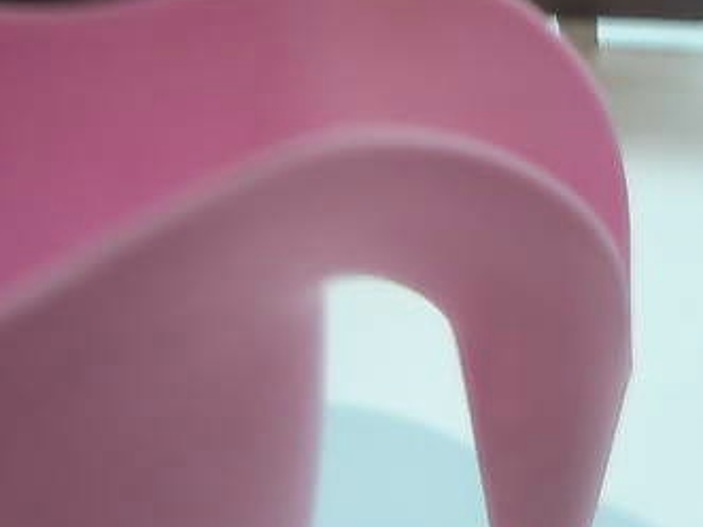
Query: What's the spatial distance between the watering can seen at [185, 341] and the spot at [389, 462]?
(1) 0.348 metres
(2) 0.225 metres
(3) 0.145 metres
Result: (2) 0.225 metres
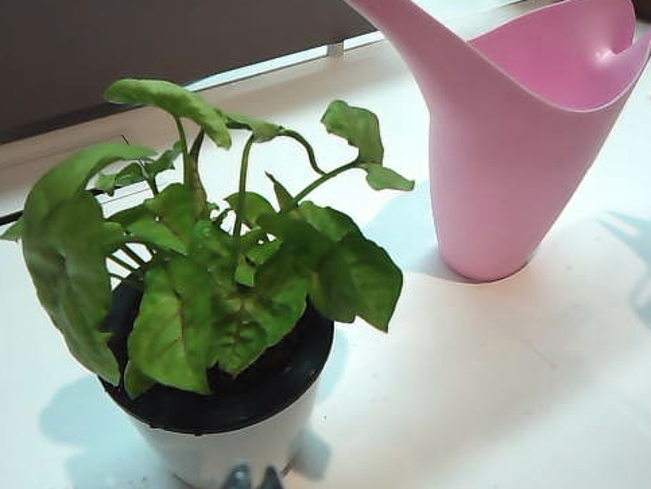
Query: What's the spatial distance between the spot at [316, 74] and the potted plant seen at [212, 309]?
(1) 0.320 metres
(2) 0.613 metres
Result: (2) 0.613 metres
